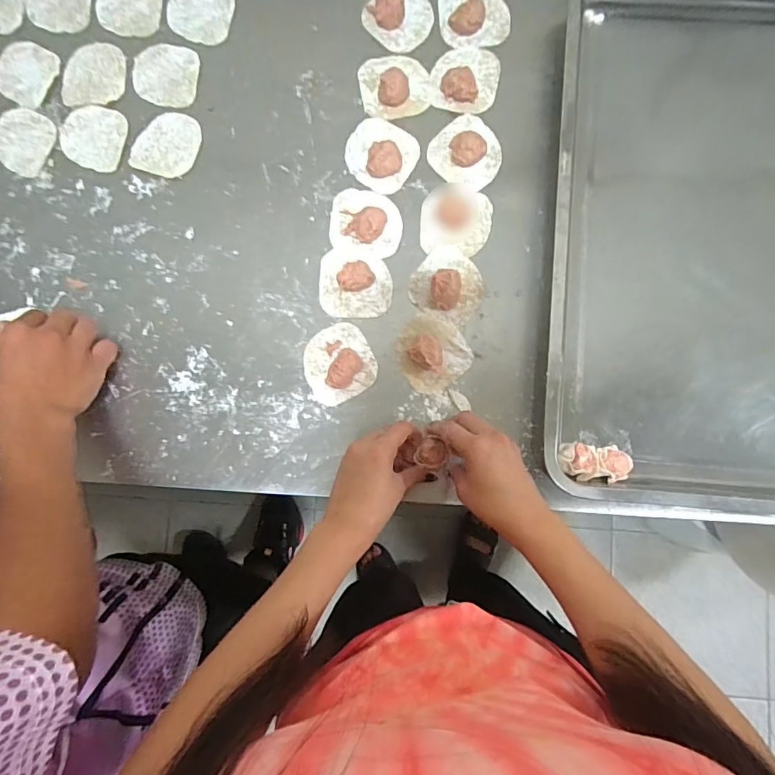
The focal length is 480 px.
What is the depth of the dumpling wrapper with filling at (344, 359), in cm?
50.1
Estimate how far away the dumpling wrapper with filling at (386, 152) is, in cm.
52.0
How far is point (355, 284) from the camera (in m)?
0.493
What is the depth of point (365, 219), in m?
0.504
